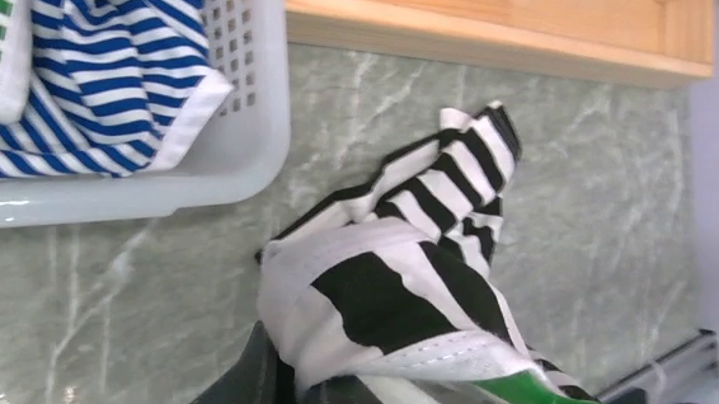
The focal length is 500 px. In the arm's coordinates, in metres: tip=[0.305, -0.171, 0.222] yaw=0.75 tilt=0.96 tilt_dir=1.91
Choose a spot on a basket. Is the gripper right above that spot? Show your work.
Basket: at (239, 153)
Spot straight below the gripper: (158, 292)
Error right in the image ~ 0.022 m
Error up in the image ~ 0.078 m
Image right, in the arm's axes = (cos(yaw), sin(yaw)) = (cos(0.75), sin(0.75)) = (0.732, 0.682)
Image up, in the arm's axes = (-sin(yaw), cos(yaw)) = (-0.682, 0.732)
Move = error right * image right + error up * image up = 0.022 * (0.732, 0.682) + 0.078 * (-0.682, 0.732) = (-0.037, 0.072) m
Target = tip + move = (0.305, -0.171) + (-0.037, 0.072) = (0.268, -0.099) m
Distance to move = sqrt((-0.037)**2 + 0.072**2) = 0.081 m
Lined up (within 0.02 m)? 0.081 >= 0.02, so no
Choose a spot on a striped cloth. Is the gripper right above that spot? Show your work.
Striped cloth: at (126, 89)
Spot straight below the gripper: (158, 292)
Error right in the image ~ -0.037 m
Error up in the image ~ 0.094 m
Image right, in the arm's axes = (cos(yaw), sin(yaw)) = (cos(0.75), sin(0.75)) = (0.732, 0.682)
Image up, in the arm's axes = (-sin(yaw), cos(yaw)) = (-0.682, 0.732)
Move = error right * image right + error up * image up = -0.037 * (0.732, 0.682) + 0.094 * (-0.682, 0.732) = (-0.091, 0.044) m
Target = tip + move = (0.305, -0.171) + (-0.091, 0.044) = (0.214, -0.127) m
Distance to move = sqrt((-0.091)**2 + 0.044**2) = 0.101 m
Lined up (within 0.02 m)? 0.101 >= 0.02, so no
